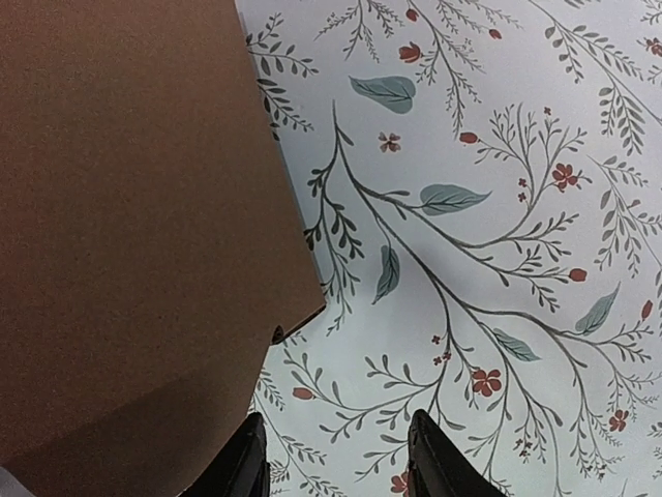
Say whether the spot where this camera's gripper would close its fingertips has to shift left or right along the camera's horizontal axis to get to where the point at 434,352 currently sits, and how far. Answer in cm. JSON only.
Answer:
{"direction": "right", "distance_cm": 4.8}

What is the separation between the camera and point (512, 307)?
150 millimetres

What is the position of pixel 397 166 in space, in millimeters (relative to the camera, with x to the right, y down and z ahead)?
(30, -37, 161)

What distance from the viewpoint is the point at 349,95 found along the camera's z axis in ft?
0.540

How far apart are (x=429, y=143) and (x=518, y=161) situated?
0.044 metres

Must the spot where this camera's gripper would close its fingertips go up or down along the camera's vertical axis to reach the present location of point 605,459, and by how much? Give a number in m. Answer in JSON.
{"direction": "down", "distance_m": 0.070}

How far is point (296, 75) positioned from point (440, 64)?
0.244ft

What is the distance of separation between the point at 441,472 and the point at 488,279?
108 millimetres

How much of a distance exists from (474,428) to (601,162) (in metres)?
0.149

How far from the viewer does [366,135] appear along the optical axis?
0.163m

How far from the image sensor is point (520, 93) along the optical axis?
0.474 feet

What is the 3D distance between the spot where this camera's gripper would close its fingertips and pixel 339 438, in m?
0.093

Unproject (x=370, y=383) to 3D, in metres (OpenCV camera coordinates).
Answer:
(0.019, 0.068, 0.167)

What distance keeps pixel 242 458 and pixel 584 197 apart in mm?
174

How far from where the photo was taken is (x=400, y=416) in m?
0.163

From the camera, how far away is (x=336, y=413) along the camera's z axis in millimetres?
171

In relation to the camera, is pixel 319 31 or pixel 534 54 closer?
pixel 534 54

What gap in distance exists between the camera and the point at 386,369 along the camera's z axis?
0.540ft

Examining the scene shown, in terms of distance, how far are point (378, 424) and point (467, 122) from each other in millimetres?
156

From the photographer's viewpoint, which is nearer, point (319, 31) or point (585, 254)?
point (585, 254)

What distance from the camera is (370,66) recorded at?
16.2 centimetres

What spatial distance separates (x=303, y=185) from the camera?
17.2 cm

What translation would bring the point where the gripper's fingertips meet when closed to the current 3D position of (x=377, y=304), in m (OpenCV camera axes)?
(0.020, -0.025, 0.072)

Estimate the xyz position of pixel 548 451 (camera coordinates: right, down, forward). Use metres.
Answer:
(0.117, 0.112, 0.144)
